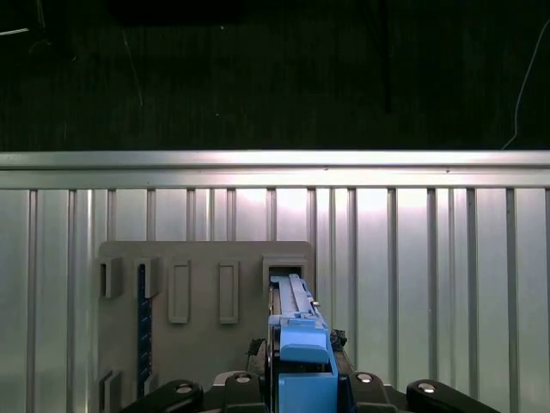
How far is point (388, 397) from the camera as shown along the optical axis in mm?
106

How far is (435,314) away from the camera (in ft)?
1.095

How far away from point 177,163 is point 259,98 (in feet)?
2.821

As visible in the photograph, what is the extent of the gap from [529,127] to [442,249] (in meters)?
1.123

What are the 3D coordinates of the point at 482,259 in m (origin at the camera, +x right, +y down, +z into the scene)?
(0.206, 0.049, 0.335)

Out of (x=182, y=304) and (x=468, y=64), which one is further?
(x=468, y=64)

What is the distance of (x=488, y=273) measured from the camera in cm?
33.4

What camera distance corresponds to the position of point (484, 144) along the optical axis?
1.138 m

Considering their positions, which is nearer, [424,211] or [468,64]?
[424,211]

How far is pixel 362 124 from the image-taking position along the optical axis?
1.129m

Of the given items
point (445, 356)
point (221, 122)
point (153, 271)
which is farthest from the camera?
point (221, 122)

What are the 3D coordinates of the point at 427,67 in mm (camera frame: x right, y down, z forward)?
(519, -486, 1148)

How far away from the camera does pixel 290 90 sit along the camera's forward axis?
1.131m

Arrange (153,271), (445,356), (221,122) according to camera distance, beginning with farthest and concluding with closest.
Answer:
(221,122) > (445,356) > (153,271)

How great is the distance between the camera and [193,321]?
323mm

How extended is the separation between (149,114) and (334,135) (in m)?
0.617

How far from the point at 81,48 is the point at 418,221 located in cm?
125.0

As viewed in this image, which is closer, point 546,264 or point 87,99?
point 546,264

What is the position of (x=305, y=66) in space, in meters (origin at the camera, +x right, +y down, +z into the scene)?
(0.102, -0.481, 1.136)

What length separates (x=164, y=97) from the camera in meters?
1.127

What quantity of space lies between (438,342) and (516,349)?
7.7cm

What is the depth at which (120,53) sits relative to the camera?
112.9 cm

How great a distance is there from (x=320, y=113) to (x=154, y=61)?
1.915 feet
